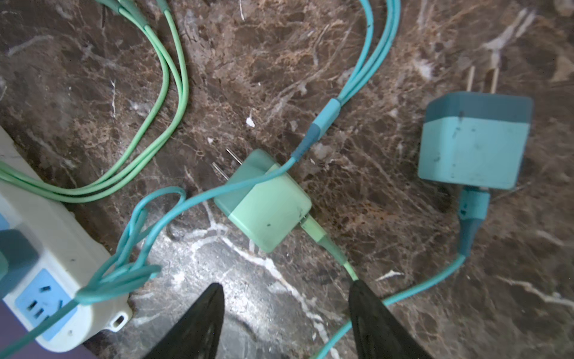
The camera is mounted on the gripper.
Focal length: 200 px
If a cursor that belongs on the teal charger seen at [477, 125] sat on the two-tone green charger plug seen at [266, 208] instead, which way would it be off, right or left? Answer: Left.
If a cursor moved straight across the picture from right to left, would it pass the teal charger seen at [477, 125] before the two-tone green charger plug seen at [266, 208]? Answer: Yes.
